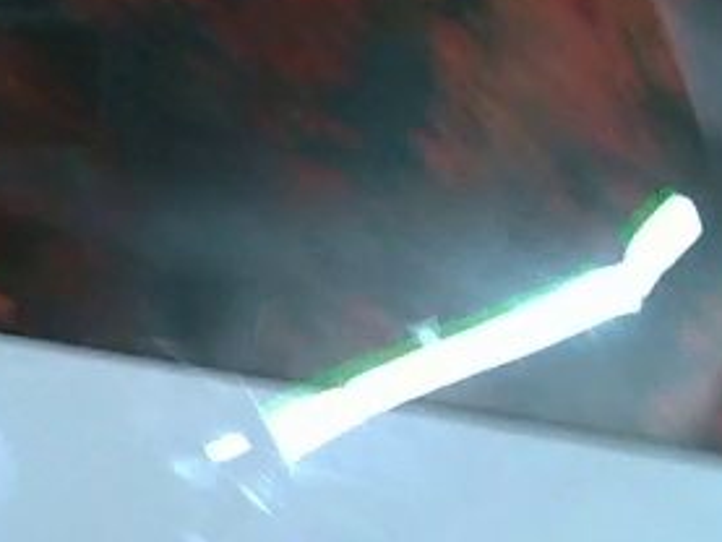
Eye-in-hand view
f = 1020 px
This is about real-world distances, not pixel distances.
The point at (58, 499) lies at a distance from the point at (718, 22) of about 151 mm.
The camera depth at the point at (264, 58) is 174 mm.
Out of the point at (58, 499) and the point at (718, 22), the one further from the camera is the point at (718, 22).
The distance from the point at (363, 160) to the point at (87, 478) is 75 mm.
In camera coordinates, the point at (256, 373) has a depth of 183 mm.
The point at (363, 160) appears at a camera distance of 183 mm.
